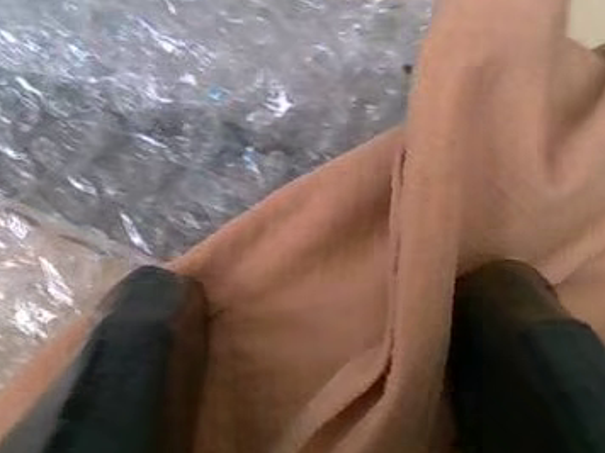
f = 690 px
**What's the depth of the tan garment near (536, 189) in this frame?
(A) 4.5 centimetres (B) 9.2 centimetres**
(B) 9.2 centimetres

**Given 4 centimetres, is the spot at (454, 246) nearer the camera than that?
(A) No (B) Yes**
(A) No

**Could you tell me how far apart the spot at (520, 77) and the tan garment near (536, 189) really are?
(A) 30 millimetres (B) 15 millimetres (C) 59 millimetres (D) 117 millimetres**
(B) 15 millimetres

